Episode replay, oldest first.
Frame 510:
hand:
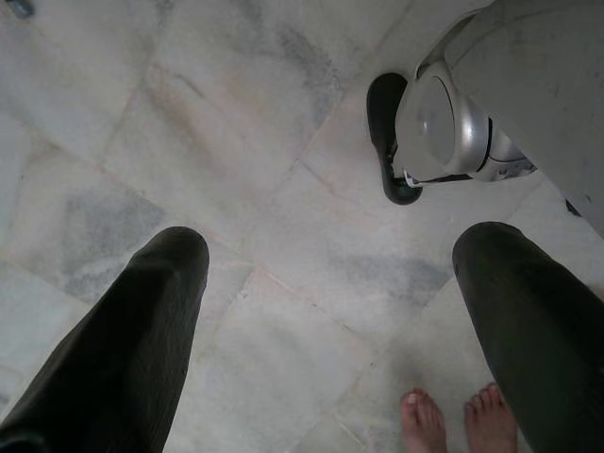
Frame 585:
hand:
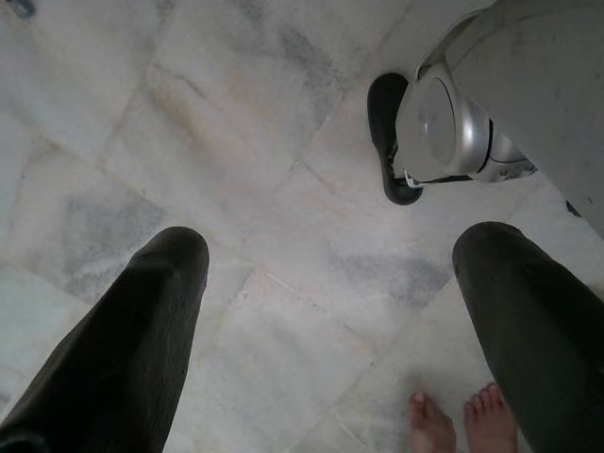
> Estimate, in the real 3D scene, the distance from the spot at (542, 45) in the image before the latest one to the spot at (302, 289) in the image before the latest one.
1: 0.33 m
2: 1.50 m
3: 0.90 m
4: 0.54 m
4
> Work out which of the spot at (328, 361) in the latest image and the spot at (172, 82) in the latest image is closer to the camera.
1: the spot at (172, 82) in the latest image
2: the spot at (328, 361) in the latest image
1
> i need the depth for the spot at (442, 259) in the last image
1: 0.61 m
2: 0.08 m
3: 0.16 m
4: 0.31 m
1
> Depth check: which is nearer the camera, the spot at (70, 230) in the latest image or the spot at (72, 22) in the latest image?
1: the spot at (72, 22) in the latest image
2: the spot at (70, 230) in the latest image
1
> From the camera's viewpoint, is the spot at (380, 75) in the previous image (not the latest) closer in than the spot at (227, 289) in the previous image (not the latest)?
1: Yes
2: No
1
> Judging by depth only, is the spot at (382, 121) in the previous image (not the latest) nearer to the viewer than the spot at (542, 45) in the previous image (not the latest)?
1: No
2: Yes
1
